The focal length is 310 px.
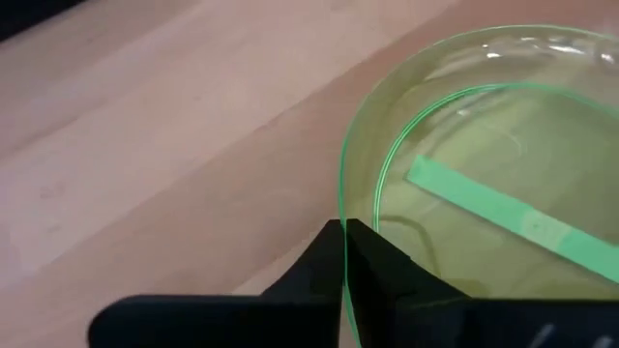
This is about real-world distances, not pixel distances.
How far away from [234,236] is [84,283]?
5.8cm

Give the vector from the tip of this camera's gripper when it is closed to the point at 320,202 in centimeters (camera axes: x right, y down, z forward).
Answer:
(-0.7, -0.9, 1.5)

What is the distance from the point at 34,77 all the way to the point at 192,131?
7.7 cm

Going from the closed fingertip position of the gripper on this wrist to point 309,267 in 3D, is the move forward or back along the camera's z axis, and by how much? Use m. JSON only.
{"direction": "back", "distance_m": 0.040}

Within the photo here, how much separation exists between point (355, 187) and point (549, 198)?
79 millimetres

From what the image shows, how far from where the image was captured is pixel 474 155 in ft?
0.426

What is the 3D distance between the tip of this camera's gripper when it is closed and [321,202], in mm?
18

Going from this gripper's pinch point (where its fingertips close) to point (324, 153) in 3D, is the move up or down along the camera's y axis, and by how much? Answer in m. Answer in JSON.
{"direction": "up", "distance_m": 0.029}

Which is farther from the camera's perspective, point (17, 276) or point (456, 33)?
point (456, 33)

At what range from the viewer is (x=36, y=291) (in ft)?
0.377

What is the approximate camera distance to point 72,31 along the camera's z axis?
0.143 metres

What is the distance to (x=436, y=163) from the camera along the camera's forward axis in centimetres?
12.9

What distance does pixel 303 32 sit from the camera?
0.476 ft

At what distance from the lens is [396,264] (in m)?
0.071

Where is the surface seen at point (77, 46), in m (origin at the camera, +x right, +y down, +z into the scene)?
(-0.107, -0.060, 0.142)

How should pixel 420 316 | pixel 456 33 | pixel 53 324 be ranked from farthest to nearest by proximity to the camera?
pixel 456 33 > pixel 53 324 > pixel 420 316

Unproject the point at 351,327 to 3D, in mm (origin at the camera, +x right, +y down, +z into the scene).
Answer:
(14, 54, 112)

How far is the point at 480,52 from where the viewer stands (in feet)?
0.469

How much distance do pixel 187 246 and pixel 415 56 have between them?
127 mm

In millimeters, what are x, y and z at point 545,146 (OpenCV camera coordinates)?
(98, -13, 131)

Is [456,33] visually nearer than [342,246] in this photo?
No

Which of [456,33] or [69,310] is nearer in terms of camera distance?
[69,310]

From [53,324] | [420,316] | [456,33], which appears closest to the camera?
[420,316]

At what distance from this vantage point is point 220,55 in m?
0.142

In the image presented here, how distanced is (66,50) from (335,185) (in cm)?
13.6

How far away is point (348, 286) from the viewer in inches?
3.64

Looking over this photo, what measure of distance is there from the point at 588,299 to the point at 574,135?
0.066 metres
